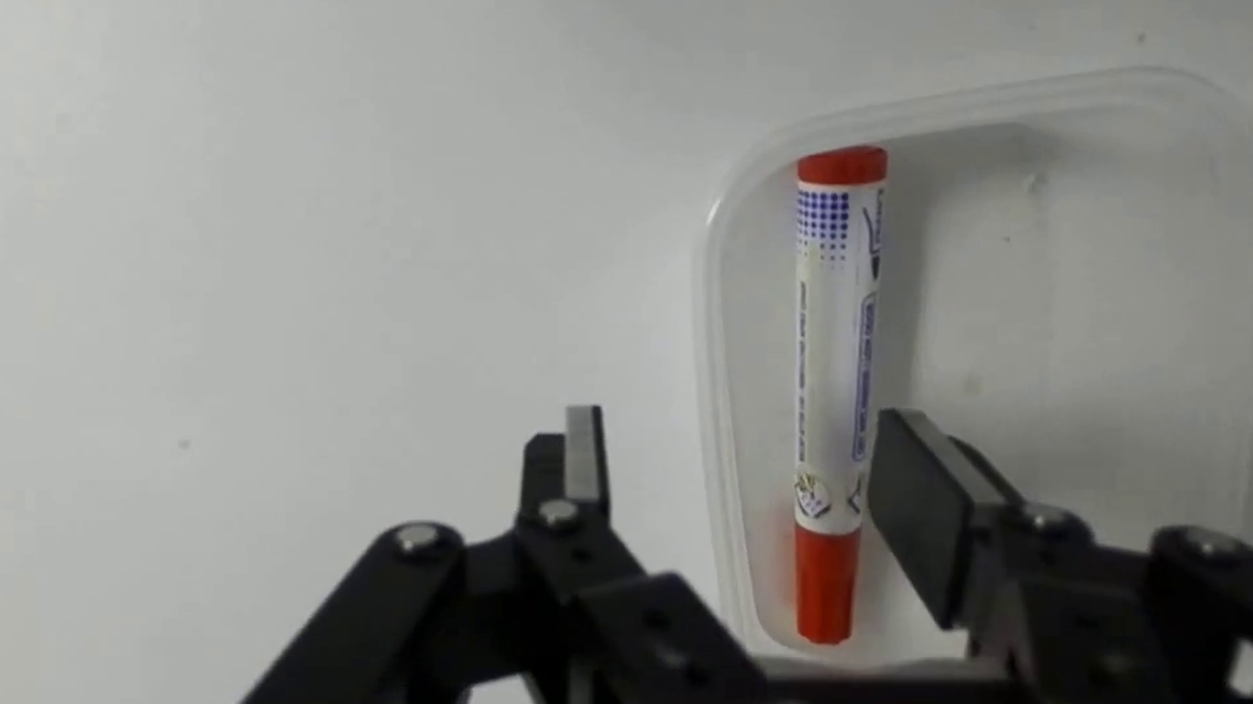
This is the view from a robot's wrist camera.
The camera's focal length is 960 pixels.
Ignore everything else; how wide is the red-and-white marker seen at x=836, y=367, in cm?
2 centimeters
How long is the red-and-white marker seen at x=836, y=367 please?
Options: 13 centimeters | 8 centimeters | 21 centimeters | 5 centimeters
13 centimeters
